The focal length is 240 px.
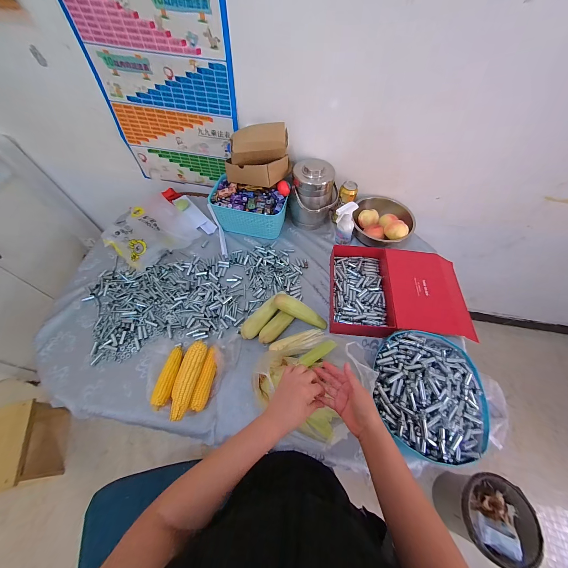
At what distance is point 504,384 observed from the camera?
4.977 feet

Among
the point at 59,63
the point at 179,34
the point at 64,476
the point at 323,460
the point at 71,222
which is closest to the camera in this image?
the point at 323,460

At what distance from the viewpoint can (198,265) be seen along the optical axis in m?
0.881

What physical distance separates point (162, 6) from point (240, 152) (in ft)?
1.229

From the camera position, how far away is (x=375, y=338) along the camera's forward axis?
754 millimetres

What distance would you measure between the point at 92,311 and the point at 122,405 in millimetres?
326

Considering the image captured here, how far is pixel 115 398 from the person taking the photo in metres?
0.661

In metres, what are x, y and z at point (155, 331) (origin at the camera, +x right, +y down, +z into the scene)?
(-0.397, 0.148, 0.746)

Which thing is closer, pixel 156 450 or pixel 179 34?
pixel 179 34

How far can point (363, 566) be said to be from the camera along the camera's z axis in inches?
13.96

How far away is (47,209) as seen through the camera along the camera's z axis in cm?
127.0

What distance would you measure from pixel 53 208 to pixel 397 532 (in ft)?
6.046

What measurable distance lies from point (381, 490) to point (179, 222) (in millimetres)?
965

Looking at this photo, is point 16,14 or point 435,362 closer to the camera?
point 435,362

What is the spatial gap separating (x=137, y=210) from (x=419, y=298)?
1.023 m

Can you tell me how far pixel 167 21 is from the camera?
64.5cm

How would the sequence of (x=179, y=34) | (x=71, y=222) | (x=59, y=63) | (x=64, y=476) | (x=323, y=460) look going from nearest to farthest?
(x=323, y=460) → (x=179, y=34) → (x=59, y=63) → (x=64, y=476) → (x=71, y=222)

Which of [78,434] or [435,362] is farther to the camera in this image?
[78,434]

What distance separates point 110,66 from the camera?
2.496ft

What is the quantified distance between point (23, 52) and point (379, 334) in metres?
1.441

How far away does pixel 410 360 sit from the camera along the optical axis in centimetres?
61.6

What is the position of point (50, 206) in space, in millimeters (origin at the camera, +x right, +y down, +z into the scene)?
(-1232, -406, 1277)

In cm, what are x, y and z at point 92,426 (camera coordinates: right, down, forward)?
(-95.8, 71.4, 121.0)
